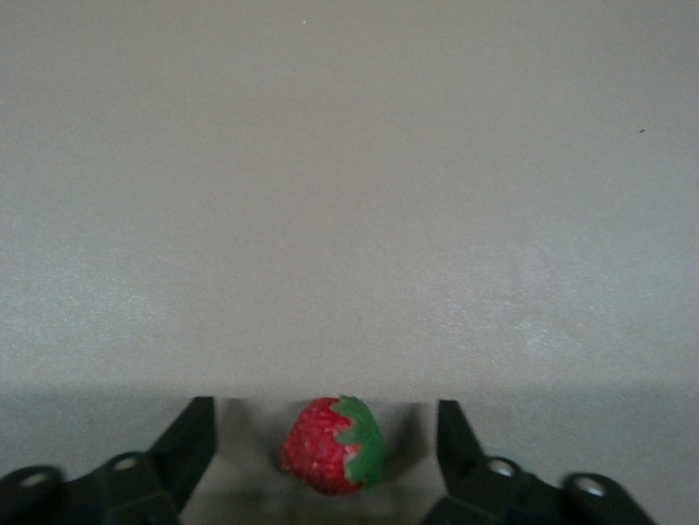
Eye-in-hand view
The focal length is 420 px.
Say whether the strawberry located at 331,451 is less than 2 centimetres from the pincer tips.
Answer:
No
